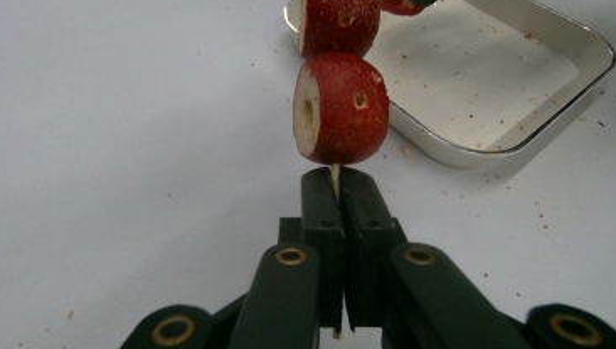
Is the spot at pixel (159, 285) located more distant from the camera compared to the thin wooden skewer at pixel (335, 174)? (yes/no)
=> Yes
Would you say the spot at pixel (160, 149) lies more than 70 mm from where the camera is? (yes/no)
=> Yes
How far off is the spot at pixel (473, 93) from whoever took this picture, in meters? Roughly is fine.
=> About 0.20 m
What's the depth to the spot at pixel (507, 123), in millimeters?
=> About 191 mm
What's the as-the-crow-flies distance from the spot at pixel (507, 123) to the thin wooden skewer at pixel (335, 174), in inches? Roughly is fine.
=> About 5 in
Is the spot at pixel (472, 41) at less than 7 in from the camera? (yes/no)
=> No
